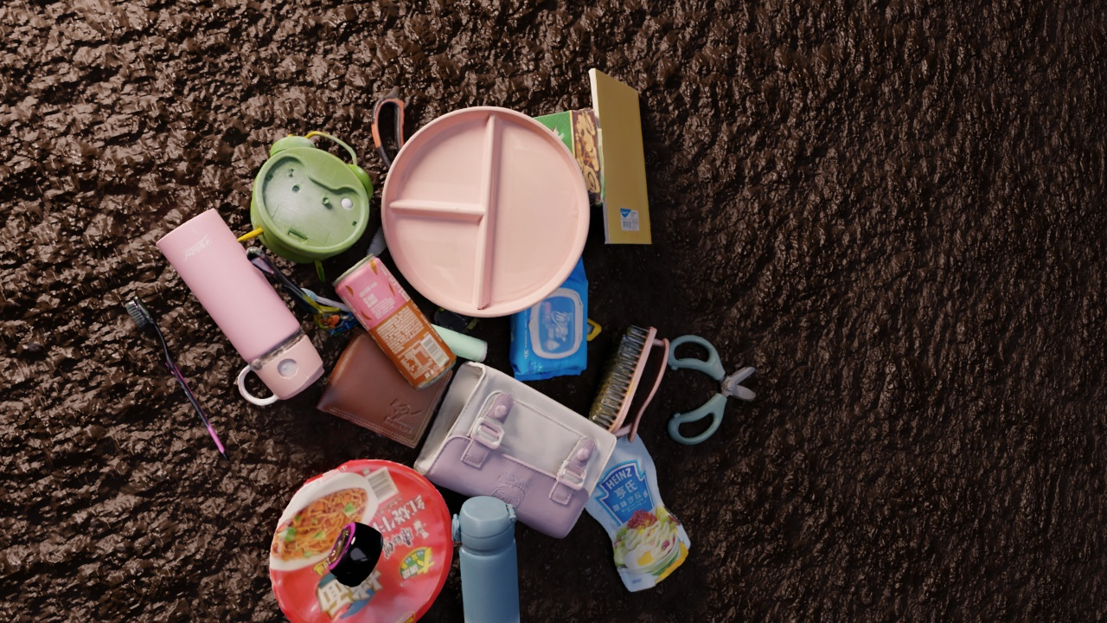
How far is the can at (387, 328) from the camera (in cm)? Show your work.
Opposite edges: (351, 267), (439, 378)
Physical size parallel to the image plane: about 15.1 cm
Size in the image = sqrt((439 - 351)^2 + (378 - 267)^2) = 142 px
Focal length: about 790 px
Depth = focal length * physical size / size in the image = 790 * 15.1 / 142 = 84.0 cm
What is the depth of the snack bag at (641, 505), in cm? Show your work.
Opposite edges: (617, 439), (681, 564)
Physical size parallel to the image plane: about 18.1 cm
Size in the image = sqrt((681 - 617)^2 + (564 - 439)^2) = 140 px
Depth = focal length * physical size / size in the image = 790 * 18.1 / 140 = 102.1 cm
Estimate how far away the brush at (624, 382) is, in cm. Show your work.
Opposite edges: (655, 328), (608, 431)
Physical size parallel to the image plane: about 14.4 cm
Size in the image = sqrt((655 - 608)^2 + (431 - 328)^2) = 113 px
Depth = focal length * physical size / size in the image = 790 * 14.4 / 113 = 100.7 cm
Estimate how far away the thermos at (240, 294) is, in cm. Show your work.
Opposite edges: (187, 221), (293, 396)
Physical size parallel to the image plane: about 20.7 cm
Size in the image = sqrt((293 - 187)^2 + (396 - 221)^2) = 205 px
Depth = focal length * physical size / size in the image = 790 * 20.7 / 205 = 79.8 cm
